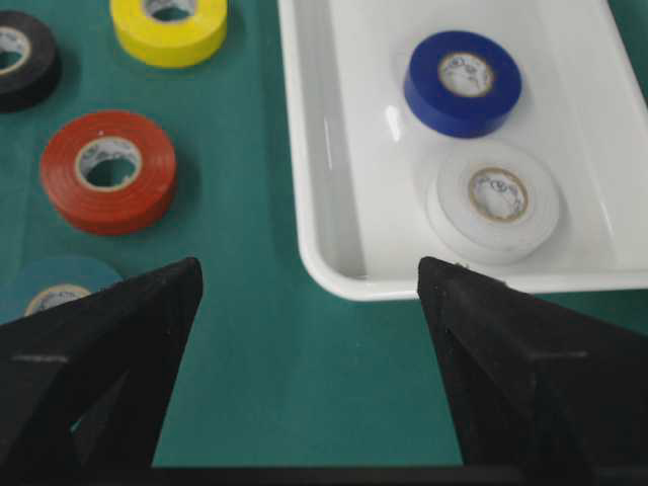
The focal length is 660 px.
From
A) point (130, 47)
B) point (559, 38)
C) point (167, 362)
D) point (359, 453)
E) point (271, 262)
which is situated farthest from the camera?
point (559, 38)

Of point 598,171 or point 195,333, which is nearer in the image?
point 195,333

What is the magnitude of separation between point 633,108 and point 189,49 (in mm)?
280

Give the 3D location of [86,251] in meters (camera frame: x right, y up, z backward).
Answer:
(-0.129, 0.001, -0.364)

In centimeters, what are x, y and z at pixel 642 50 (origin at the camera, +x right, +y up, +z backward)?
(23.9, 15.0, -48.3)

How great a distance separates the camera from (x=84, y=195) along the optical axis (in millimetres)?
359

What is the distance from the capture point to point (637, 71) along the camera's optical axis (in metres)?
0.474

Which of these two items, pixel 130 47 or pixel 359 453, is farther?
pixel 130 47

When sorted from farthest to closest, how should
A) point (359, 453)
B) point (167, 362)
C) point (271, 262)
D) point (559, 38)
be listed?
point (559, 38) > point (271, 262) > point (359, 453) > point (167, 362)

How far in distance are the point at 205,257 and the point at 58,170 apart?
0.094m

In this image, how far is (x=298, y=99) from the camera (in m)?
0.368

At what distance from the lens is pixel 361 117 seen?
1.393ft

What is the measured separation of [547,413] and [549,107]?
40.2cm

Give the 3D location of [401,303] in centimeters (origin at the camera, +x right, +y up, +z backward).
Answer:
(4.7, -2.9, -37.3)

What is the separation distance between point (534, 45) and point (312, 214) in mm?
239

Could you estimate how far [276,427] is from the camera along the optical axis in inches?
13.18

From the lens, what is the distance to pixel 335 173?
40.4 centimetres

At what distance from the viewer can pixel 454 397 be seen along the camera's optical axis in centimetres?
12.9

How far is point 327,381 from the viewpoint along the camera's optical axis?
34.8 centimetres

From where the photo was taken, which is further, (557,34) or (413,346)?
(557,34)

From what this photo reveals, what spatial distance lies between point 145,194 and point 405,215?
15.3 cm

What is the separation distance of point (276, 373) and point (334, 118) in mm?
170

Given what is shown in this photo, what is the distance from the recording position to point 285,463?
0.328m
